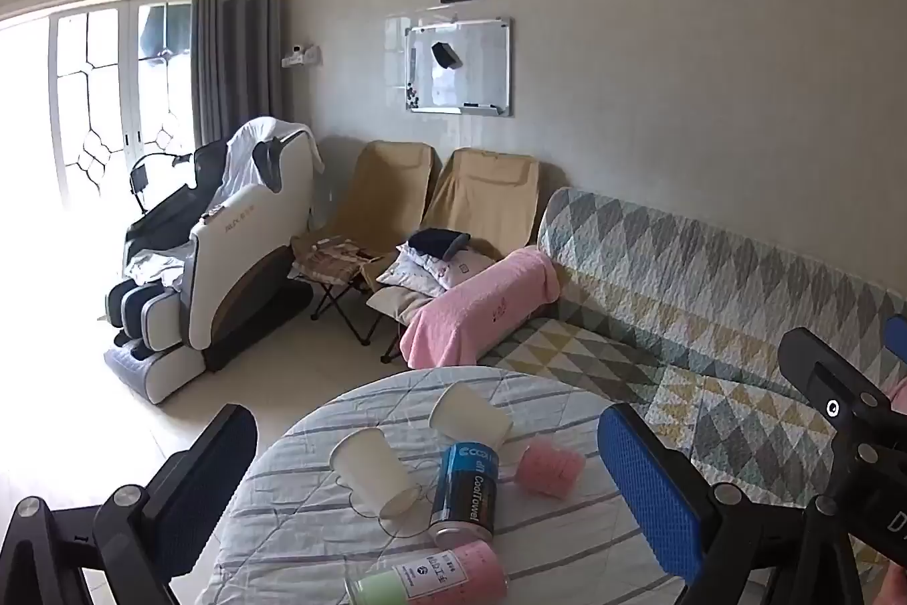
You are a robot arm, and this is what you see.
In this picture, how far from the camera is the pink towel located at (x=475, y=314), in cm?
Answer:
114.1cm
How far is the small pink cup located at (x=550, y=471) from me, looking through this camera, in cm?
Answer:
39.9cm
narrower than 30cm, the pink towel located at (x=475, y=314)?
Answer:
yes
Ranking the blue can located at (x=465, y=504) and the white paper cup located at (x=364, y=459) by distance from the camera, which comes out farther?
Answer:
the white paper cup
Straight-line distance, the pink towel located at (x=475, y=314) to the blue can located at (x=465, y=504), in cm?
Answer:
80.4cm
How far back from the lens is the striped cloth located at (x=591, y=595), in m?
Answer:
0.295m
